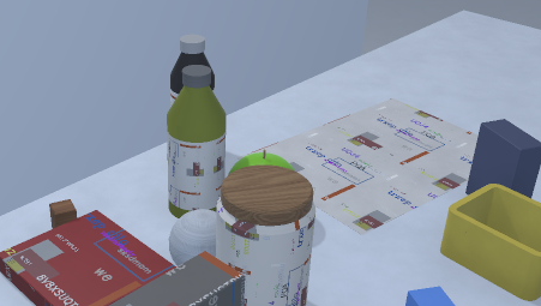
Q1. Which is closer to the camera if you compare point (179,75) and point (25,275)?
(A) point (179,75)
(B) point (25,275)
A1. B

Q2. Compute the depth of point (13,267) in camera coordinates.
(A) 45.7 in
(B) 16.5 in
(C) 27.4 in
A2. C

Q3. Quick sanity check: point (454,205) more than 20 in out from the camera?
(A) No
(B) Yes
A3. B

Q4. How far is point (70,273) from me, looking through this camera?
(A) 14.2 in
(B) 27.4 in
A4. B

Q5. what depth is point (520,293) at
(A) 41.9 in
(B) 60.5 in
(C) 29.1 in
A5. C

